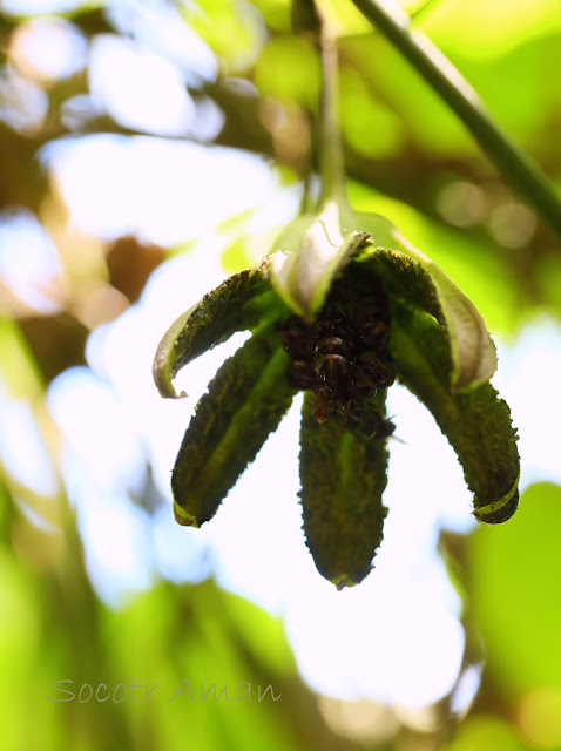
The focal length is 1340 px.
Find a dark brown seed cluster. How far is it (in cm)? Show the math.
Pixel: (344, 354)
Endpoints: (344, 430), (347, 270)
Size in the image = √((347 - 344)² + (430 - 270)²) = 160 px
True size ≈ 2.6 cm
Distance = focal length × true size / size in the image = 1340 × 2.6 / 160 = 21.8 cm
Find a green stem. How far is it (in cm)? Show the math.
Pixel: (329, 122)
Endpoints: (322, 19), (331, 200)
Size in the image = √((331 - 322)² + (200 - 19)²) = 181 px
True size ≈ 3.2 cm
Distance = focal length × true size / size in the image = 1340 × 3.2 / 181 = 23.7 cm
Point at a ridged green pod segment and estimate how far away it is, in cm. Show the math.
Pixel: (460, 414)
Endpoints: (397, 306), (514, 511)
Size in the image = √((514 - 397)² + (511 - 306)²) = 236 px
True size ≈ 3.6 cm
Distance = focal length × true size / size in the image = 1340 × 3.6 / 236 = 20.4 cm
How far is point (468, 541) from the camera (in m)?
0.311
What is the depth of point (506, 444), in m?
0.198
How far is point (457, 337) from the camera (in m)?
0.182
